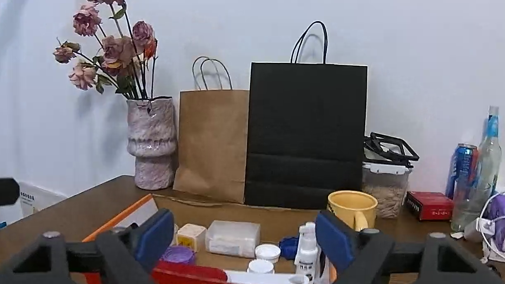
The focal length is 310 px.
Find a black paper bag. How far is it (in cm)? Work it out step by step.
Position in the image: (307, 111)
Edge pixels: (247, 132), (363, 138)
Size in pixels = √((363 − 247)² + (138 − 132)²) = 116 px
Real size ≈ 25.2 cm
Depth = focal length × real size / size in pixels = 310 × 25.2 / 116 = 67.3 cm
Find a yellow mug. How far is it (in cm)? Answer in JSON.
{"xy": [360, 220], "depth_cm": 48.0}
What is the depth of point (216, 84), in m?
0.80
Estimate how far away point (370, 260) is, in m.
0.07
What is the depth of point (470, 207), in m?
0.52
